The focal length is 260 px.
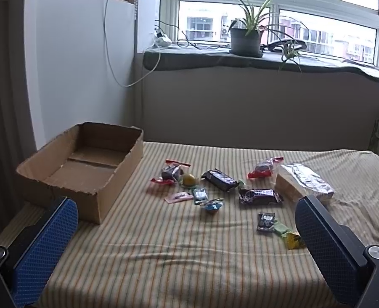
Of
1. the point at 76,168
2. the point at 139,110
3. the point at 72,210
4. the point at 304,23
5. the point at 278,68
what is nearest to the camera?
the point at 72,210

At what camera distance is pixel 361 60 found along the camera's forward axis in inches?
58.07

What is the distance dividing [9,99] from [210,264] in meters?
0.42

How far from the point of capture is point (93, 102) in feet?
2.14

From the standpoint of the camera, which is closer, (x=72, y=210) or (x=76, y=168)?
(x=72, y=210)

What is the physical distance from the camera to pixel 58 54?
448mm

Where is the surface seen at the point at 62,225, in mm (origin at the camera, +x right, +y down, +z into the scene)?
(-51, 31, 94)

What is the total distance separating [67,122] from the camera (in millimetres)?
531

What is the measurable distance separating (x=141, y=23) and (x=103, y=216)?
0.81 m

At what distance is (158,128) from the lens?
41.14 inches

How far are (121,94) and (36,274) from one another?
2.722 ft

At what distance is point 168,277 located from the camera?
0.950ft

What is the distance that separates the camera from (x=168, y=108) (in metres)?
1.00

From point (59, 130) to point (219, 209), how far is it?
1.189 feet

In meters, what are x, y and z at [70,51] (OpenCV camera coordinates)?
(-0.261, -0.218, 0.491)

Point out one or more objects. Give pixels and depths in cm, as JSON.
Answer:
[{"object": "empty cardboard box", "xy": [82, 167], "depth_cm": 49.4}, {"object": "potted plant", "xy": [246, 38], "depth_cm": 91.1}, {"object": "striped cloth", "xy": [192, 246], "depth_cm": 33.8}, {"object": "red packet", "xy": [264, 168], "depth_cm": 48.2}]

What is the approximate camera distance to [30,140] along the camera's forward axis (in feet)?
1.33
